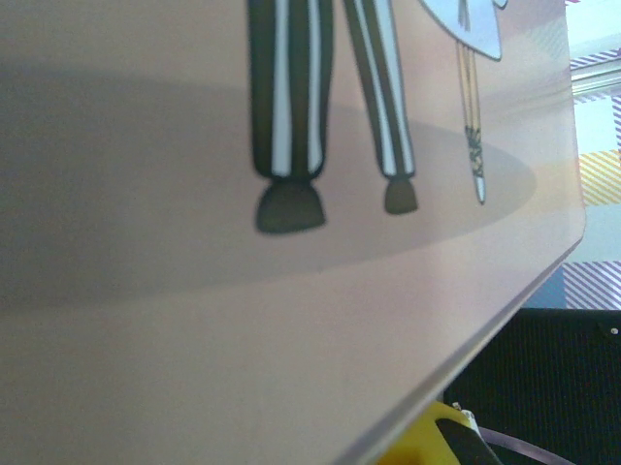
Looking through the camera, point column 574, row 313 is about 43 cm away.
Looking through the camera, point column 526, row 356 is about 44 cm away.
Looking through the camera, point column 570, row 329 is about 43 cm away.
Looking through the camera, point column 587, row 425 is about 40 cm away.
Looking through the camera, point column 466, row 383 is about 47 cm away.
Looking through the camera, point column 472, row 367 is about 47 cm away.
